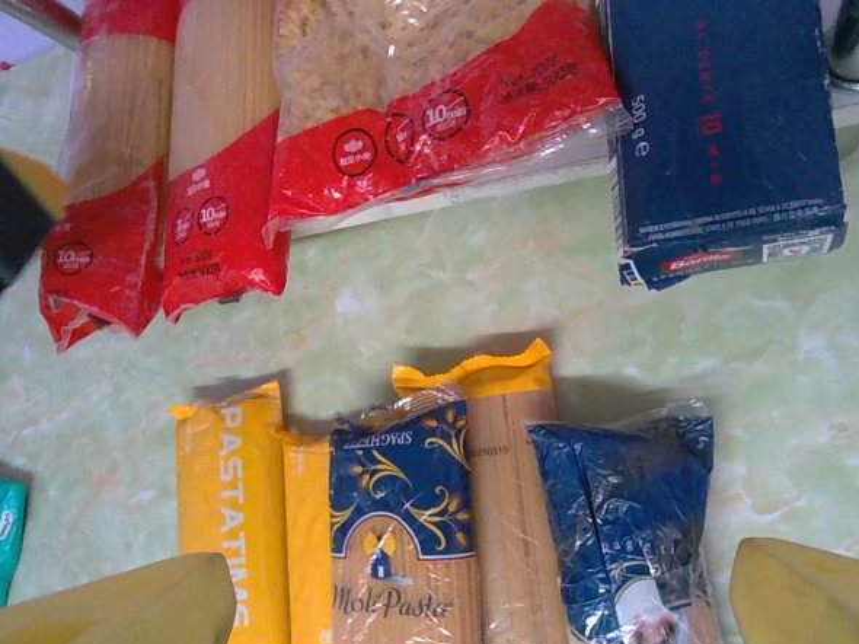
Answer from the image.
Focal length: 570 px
**Question:** If a tag for the gripper must sit beside it facing away from the yellow PASTATIME pack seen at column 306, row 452, should it go on the gripper's left or right side?
**Answer:** right

**Question:** Viewing the camera frame correctly, on which side of the gripper is the yellow PASTATIME pack, right or left?
**Answer:** left

